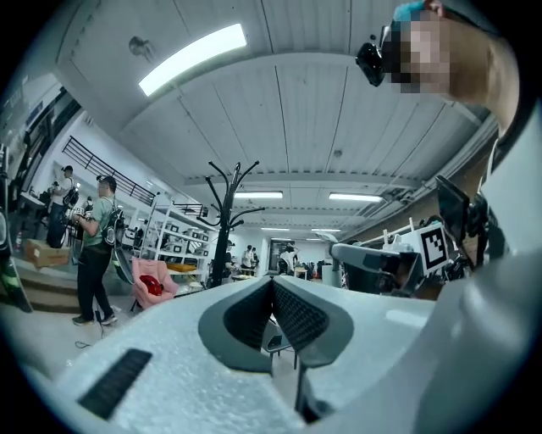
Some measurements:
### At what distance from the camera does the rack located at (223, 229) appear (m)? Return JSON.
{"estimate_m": 0.59}

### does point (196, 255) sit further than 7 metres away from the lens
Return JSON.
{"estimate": false}

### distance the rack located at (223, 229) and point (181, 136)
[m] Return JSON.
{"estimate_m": 2.20}

